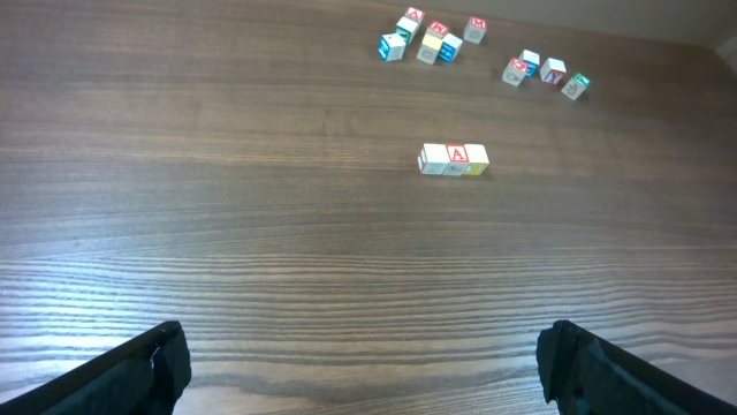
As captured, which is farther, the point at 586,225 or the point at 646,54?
the point at 646,54

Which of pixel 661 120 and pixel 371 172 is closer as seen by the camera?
pixel 371 172

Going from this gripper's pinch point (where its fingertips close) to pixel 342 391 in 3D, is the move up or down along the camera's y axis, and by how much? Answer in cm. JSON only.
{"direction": "down", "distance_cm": 13.8}

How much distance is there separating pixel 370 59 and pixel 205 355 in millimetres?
474

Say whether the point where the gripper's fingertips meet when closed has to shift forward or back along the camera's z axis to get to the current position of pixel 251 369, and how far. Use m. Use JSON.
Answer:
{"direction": "forward", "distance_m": 0.248}

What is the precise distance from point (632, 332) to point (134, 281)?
55.7 cm

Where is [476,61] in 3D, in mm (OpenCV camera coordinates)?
(184, -256, 647)

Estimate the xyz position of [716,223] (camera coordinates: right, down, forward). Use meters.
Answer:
(0.537, 0.022, 0.572)

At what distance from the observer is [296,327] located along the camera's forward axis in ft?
1.21

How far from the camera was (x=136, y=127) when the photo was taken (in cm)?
44.4

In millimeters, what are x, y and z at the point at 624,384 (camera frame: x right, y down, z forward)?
(47, 32, 68)

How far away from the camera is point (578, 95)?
2.143 ft

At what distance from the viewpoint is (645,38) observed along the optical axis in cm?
82.1

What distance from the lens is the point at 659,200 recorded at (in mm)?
571

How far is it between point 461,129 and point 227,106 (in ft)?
1.08

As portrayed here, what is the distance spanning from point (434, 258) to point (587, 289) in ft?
0.66

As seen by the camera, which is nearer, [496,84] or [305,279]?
[305,279]

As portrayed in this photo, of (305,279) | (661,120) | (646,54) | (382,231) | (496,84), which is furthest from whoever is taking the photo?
(646,54)

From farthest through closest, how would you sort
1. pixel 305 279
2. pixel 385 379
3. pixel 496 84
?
pixel 496 84
pixel 305 279
pixel 385 379

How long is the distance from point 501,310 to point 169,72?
20.43 inches

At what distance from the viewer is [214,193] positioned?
0.42 metres

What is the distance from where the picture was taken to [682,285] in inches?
19.60

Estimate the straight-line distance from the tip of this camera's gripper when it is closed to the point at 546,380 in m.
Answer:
0.05

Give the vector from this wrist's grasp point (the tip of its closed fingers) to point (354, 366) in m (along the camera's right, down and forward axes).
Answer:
(-0.015, 0.119, 0.268)

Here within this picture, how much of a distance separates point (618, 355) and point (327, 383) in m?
0.32

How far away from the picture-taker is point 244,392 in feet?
1.09

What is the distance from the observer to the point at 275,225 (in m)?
0.42
